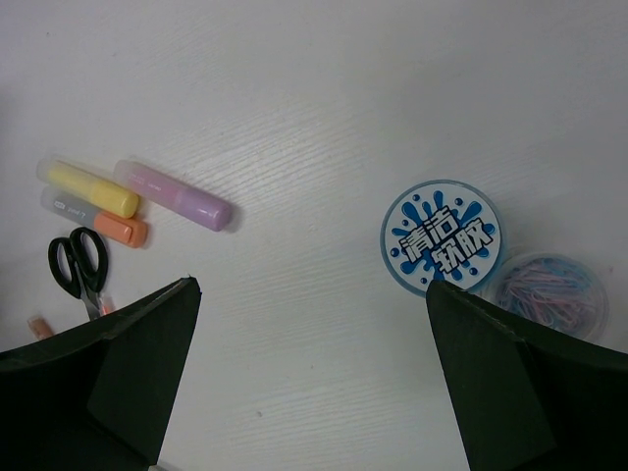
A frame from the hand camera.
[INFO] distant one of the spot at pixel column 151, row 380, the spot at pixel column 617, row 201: The spot at pixel column 617, row 201.
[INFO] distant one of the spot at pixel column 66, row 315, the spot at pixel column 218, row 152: The spot at pixel column 66, row 315.
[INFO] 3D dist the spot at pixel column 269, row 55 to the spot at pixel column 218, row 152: 8.6 centimeters.
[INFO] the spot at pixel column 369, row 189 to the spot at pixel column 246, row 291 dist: 12.7 centimeters.
